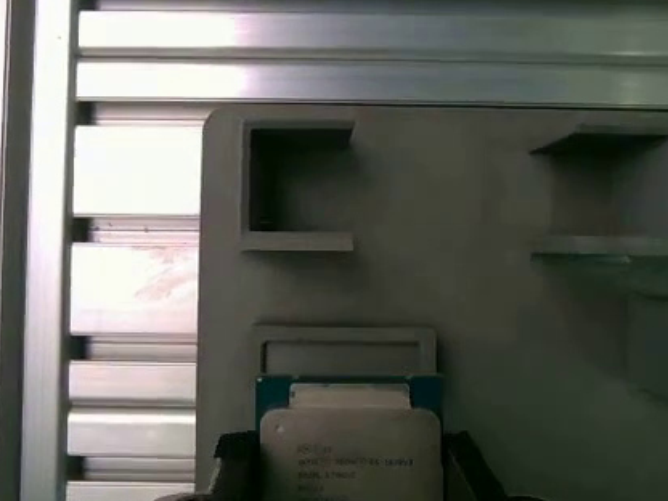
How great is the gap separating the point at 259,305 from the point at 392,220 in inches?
2.04

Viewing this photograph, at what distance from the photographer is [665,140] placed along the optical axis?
0.590 feet

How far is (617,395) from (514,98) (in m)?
0.104

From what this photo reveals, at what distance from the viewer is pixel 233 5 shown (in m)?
0.214

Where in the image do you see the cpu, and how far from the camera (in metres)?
[347, 487], 0.149 metres

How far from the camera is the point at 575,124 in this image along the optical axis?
177mm

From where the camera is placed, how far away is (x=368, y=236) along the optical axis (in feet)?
0.691

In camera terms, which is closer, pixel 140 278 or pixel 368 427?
pixel 368 427

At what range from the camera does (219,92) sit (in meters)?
0.214

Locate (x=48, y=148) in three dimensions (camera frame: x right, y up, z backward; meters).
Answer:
(-0.097, 0.035, -0.211)

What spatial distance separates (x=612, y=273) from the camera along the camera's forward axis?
214 mm

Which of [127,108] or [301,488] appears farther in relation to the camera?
[127,108]

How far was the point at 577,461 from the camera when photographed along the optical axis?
8.47 inches

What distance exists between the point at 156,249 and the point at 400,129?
91mm

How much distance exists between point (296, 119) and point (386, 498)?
0.097m

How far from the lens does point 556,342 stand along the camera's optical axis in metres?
0.214

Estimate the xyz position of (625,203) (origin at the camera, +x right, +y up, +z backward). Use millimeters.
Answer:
(92, 15, -204)

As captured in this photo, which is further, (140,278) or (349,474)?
(140,278)
